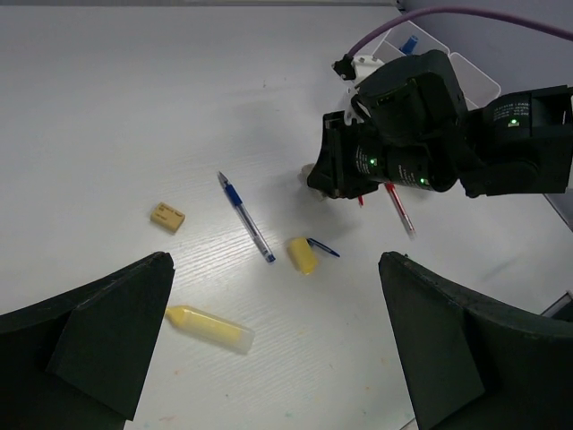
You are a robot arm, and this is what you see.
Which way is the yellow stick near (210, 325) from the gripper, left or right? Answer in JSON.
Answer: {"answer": "left"}
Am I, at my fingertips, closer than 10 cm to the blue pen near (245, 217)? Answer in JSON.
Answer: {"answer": false}
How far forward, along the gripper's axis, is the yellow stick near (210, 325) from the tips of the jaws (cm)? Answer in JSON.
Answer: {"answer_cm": 6.0}
